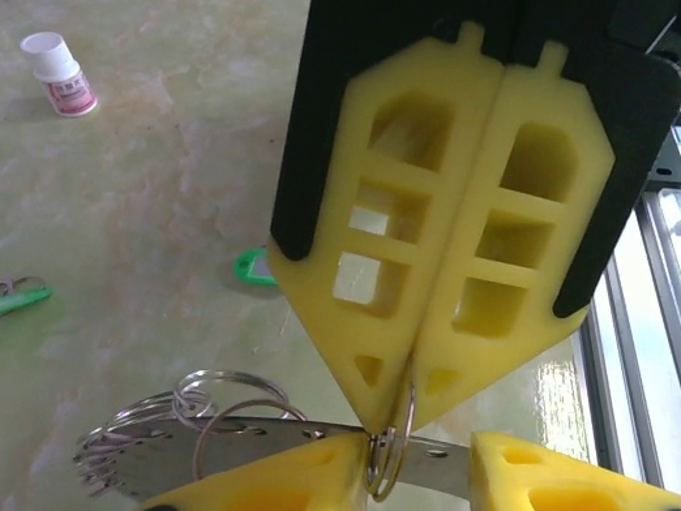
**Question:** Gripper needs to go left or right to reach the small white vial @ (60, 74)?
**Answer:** Left.

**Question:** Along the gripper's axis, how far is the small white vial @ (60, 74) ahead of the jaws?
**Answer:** 29.2cm.

